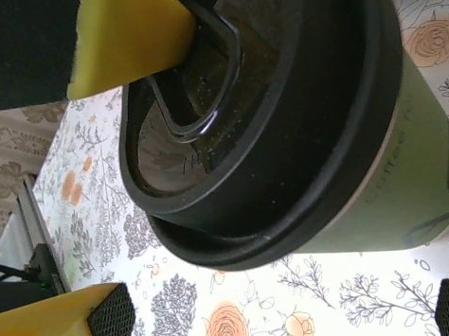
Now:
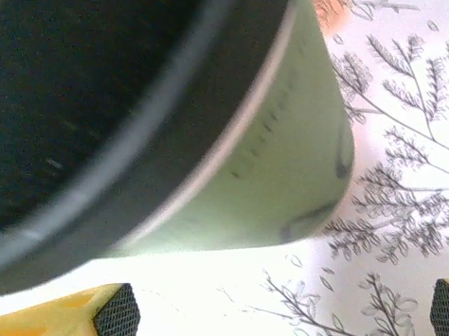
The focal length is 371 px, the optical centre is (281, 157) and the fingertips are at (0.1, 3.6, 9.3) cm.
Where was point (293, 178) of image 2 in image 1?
[408, 198]
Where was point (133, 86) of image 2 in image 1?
[315, 164]
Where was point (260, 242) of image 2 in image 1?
[391, 248]
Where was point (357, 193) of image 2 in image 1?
out of view
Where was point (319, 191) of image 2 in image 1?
[433, 206]
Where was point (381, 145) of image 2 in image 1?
out of view
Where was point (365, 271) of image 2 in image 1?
out of view
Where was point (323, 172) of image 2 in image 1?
[436, 191]
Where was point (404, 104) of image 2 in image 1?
out of view
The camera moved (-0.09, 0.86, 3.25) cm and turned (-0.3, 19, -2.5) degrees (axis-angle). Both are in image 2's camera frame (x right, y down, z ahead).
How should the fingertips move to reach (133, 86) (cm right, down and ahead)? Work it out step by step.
In image 1: (315, 164)
Lens distortion: small
Corrected for the turn = (315, 164) rotated by (0.3, -19, 2.5) degrees = (190, 161)
Disparity in y = 161 - 86 = 75 px
Pixels from centre = 161 - 157 = 4 px
Depth = (focal length * move down - pixels from centre * move ahead) / disparity = (371 * 0.86 - 4 * 3.25) / 75 = (319.06 - 13) / 75 = 306.06 / 75 = 4.1 cm
Right of the camera = (x - centre x) * depth / focal length = (133 - 281) * 4.1 / 371 = -1.6 cm
Down from the camera = (y - centre y) * depth / focal length = (86 - 157) * 4.1 / 371 = -0.8 cm
Offset = (right, down, depth) - fingertips = (-1.6, -0.8, 4.1) - (0.1, 3.6, 9.3) = (-1.7, -4.4, -5.2) cm
Would the fingertips close on that exact spot? no
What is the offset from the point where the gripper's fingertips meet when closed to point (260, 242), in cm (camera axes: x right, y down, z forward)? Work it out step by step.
In image 1: (391, 248)
Lens distortion: small
Corrected for the turn = (391, 248) rotated by (0.3, -19, 2.5) degrees = (261, 244)
Disparity in y = 244 - 242 = 2 px, too small to triangulate
Estimated depth ≈ 9.8 cm
Right of the camera = (x - centre x) * depth / focal length = (260 - 281) * 9.8 / 371 = -0.6 cm
Down from the camera = (y - centre y) * depth / focal length = (242 - 157) * 9.8 / 371 = 2.2 cm
Offset = (right, down, depth) - fingertips = (-0.6, 2.2, 9.8) - (0.1, 3.6, 9.3) = (-0.7, -1.4, 0.5) cm
Would the fingertips close on that exact spot? maybe
